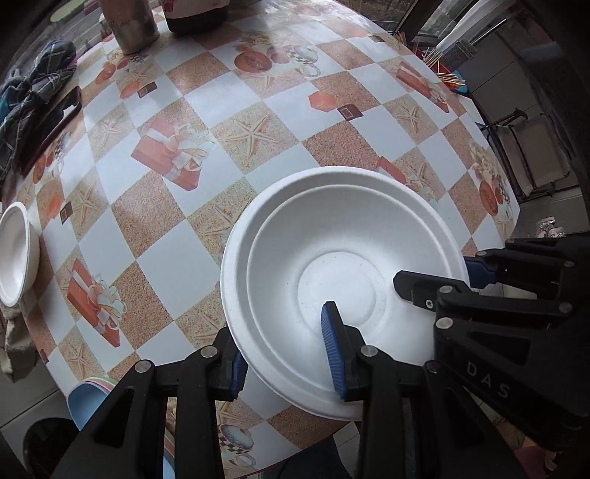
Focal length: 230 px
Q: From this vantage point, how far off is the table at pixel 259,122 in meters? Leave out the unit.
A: 0.197
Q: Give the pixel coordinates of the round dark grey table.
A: No round dark grey table in this image
